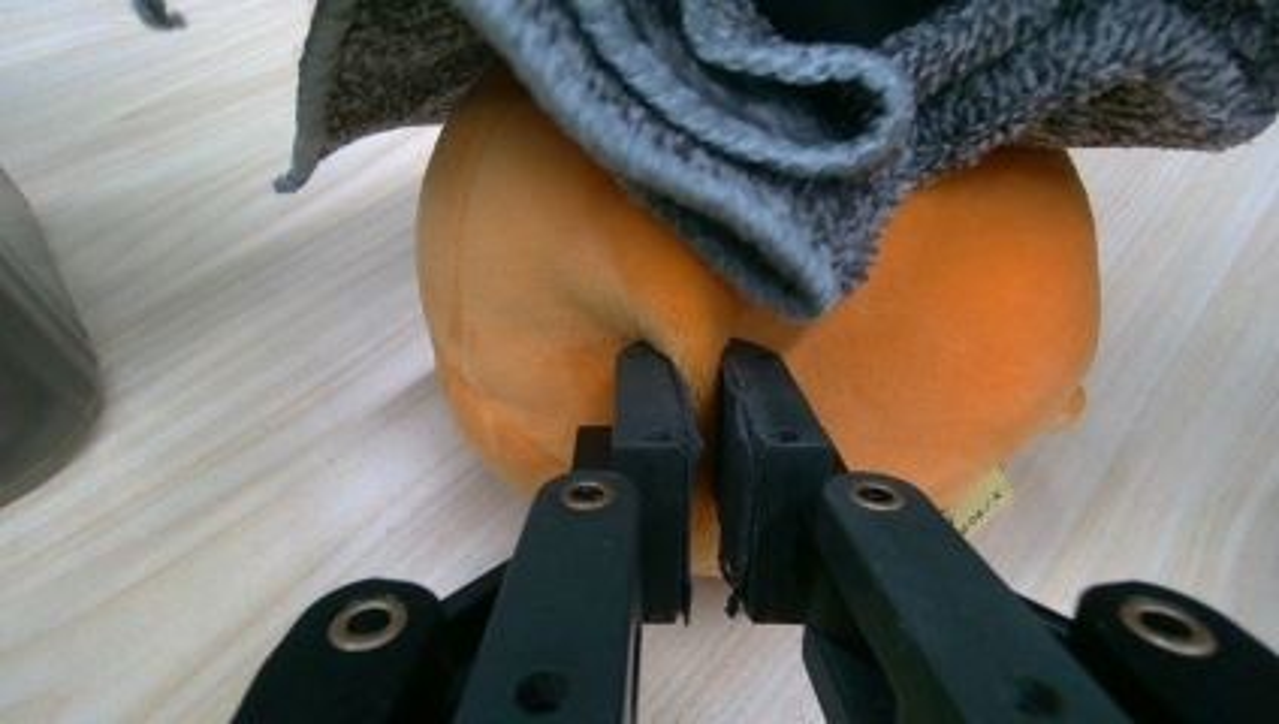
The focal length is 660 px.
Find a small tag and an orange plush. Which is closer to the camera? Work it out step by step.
Small tag: at (996, 493), depth ~ 16.4 cm
Orange plush: at (939, 366), depth ~ 10.2 cm
Depths: 10.2 < 16.4
Answer: orange plush
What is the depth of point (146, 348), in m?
0.183
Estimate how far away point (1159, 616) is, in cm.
5.6
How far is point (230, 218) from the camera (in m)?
0.215
